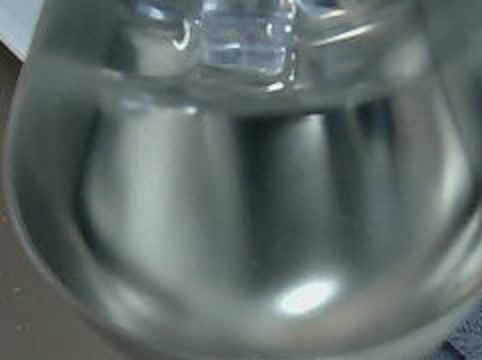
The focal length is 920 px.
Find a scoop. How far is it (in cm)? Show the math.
Position in the image: (277, 239)
Opposite edges: (13, 208), (441, 340)
Size in the image = √((441 - 13)² + (340 - 208)²) = 448 px
True size ≈ 6.2 cm
Distance from the camera = focal length × true size / size in the image = 920 × 6.2 / 448 = 12.7 cm
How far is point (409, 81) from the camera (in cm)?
12.5
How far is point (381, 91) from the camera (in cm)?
12.5
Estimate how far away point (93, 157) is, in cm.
12.7
